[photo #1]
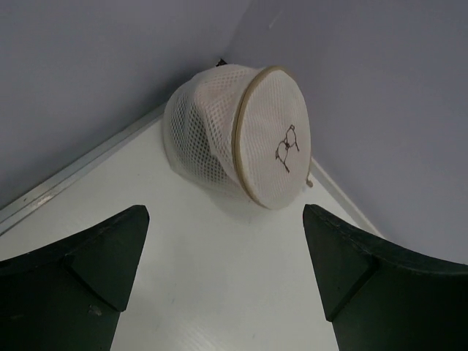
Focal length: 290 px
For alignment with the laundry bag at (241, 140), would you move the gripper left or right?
Right
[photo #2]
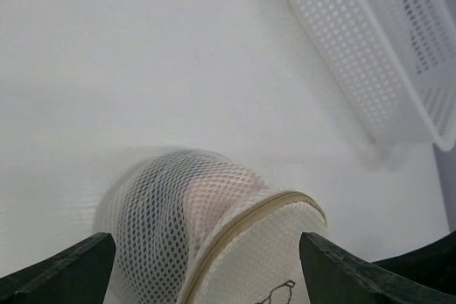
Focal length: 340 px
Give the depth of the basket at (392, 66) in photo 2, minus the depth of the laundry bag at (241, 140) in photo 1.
16.0 centimeters
